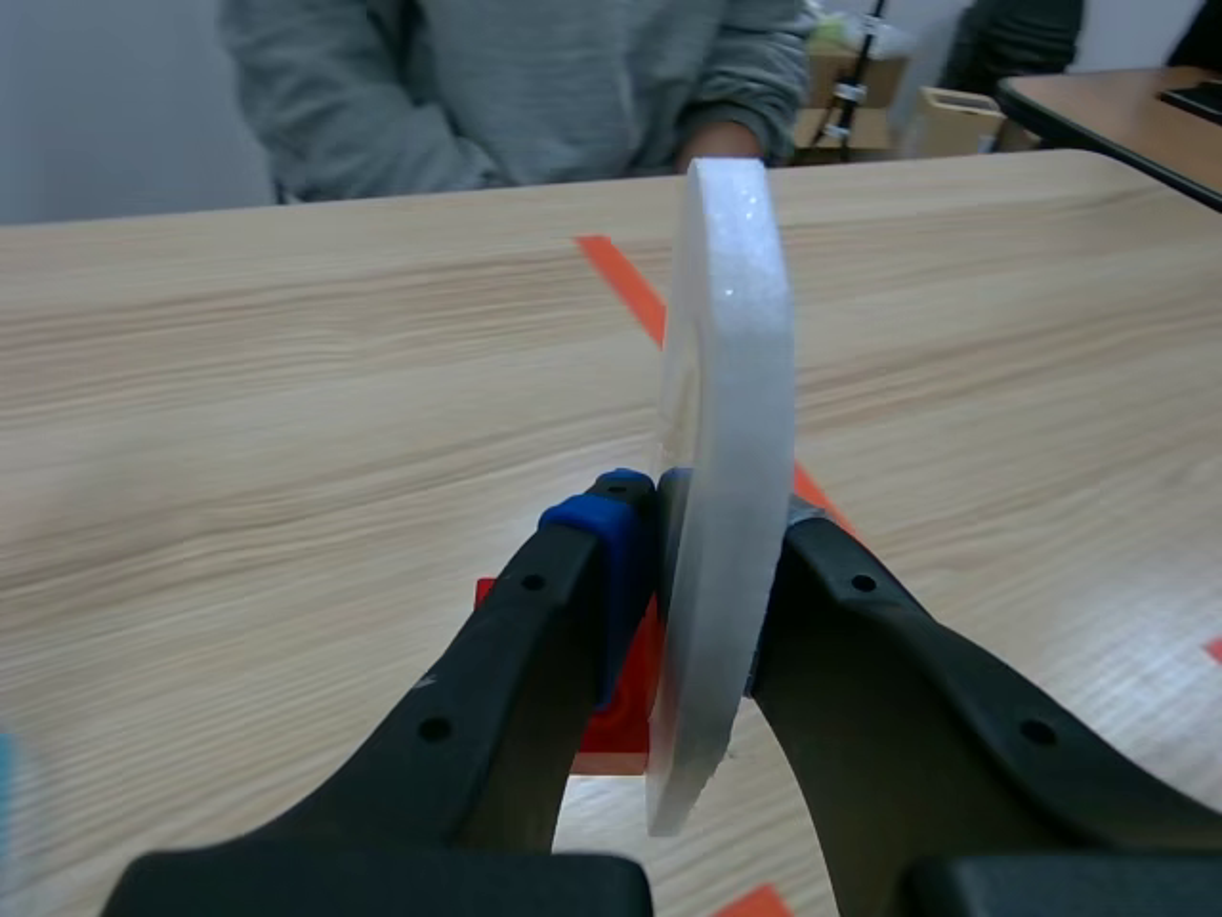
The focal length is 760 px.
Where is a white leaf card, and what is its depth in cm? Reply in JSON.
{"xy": [737, 384], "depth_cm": 9.3}
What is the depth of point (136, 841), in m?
0.181
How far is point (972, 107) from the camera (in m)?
1.671
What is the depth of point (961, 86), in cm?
198.3
